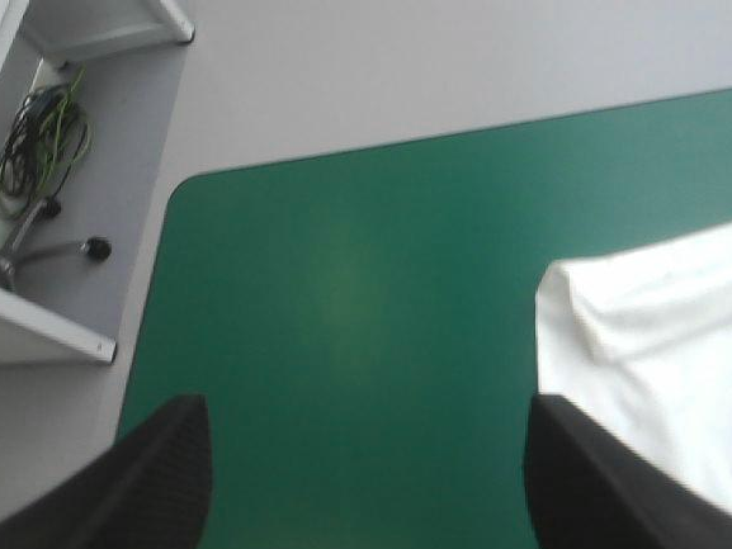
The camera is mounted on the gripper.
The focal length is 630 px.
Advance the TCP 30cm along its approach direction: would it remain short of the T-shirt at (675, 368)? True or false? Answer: False.
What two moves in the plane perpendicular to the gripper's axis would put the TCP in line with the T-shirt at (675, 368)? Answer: It's 18.3cm to the right and 11.3cm down.
